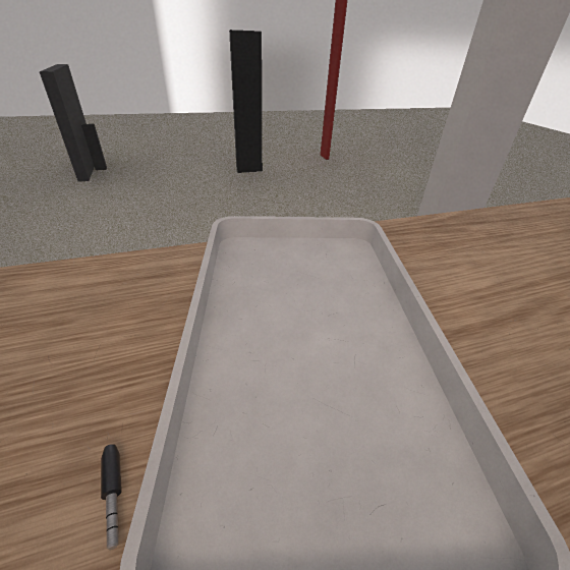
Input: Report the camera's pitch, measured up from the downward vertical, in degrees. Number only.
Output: 52
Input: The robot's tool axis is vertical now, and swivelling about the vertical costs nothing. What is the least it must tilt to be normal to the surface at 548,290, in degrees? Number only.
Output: 0
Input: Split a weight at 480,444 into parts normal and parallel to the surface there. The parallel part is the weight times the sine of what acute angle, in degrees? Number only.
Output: 90
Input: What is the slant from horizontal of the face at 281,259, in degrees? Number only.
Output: 0
